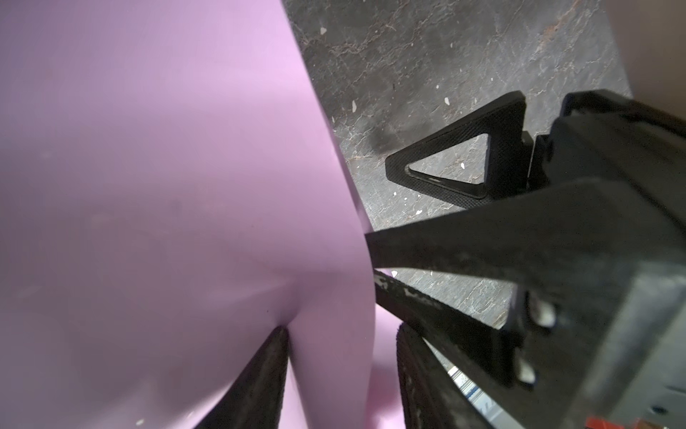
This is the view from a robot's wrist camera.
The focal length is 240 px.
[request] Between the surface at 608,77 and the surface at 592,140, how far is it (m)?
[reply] distance from the surface at 592,140 to the surface at 608,77 is roughly 0.36 m
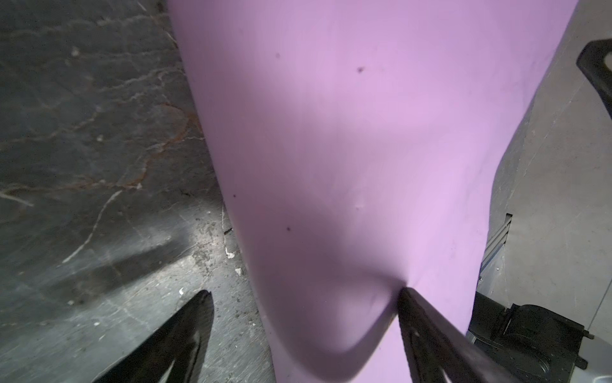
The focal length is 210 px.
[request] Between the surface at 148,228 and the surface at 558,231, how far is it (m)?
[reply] distance from the surface at 558,231 to the surface at 148,228 is roughly 0.80 m
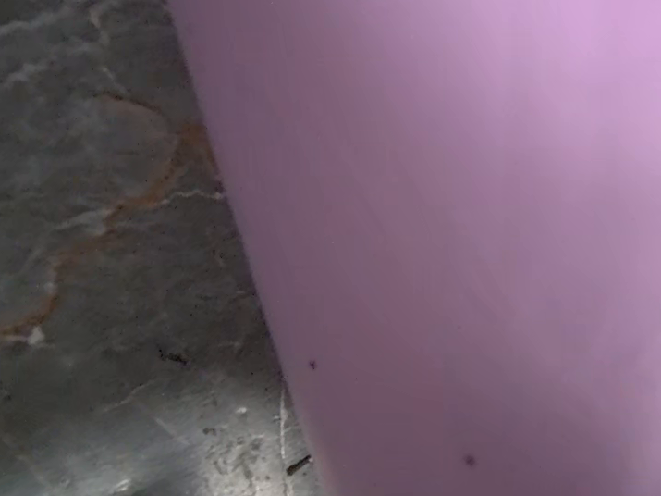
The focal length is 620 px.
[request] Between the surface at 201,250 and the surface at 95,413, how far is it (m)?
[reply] distance from the surface at 95,413 to the surface at 201,250 is roughly 0.03 m
